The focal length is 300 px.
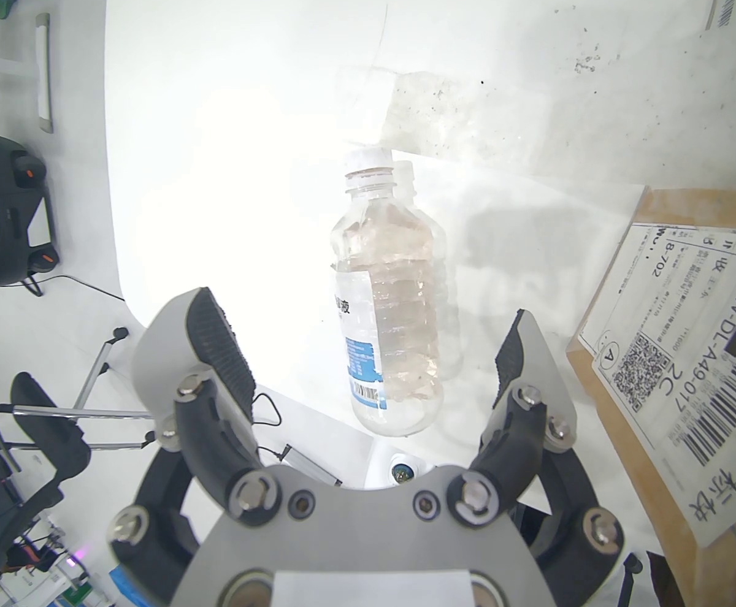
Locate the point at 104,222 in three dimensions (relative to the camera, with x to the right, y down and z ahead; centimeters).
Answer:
(-112.4, -34.5, 118.3)

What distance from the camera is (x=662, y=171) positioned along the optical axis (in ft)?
0.489

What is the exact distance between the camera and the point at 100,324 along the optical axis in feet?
4.758

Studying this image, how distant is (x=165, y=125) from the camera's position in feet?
0.815

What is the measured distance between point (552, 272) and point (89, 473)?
122.74 inches

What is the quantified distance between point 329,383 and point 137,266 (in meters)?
0.258

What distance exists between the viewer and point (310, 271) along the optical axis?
0.249 metres

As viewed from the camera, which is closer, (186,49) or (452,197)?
(452,197)

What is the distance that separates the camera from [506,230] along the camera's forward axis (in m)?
0.188

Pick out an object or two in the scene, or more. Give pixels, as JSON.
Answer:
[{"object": "clear plastic water bottle", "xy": [384, 315]}]

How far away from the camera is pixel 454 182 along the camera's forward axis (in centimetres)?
18.8

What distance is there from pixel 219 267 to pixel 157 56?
7.39 inches

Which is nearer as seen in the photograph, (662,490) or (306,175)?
(662,490)

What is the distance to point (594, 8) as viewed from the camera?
0.438 ft

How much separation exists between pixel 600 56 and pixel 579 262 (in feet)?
0.373

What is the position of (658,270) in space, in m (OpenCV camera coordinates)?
(0.130, -0.015, 0.124)

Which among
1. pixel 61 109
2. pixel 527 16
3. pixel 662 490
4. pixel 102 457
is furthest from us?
pixel 102 457

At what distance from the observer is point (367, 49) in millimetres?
178
